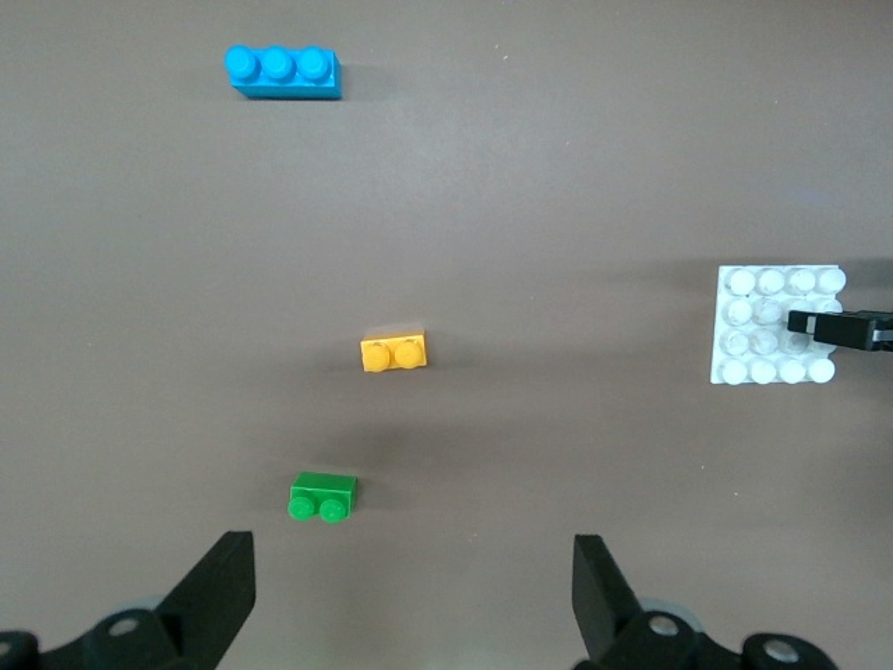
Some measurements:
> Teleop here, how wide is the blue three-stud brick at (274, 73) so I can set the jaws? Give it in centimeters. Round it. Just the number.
5
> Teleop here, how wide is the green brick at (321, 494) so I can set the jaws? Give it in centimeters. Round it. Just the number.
7
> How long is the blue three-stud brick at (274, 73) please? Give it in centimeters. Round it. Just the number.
10
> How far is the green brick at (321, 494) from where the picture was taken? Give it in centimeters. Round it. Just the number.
56
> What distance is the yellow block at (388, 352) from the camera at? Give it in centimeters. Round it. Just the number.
53
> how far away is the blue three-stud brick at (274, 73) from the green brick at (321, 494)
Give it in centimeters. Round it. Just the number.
41
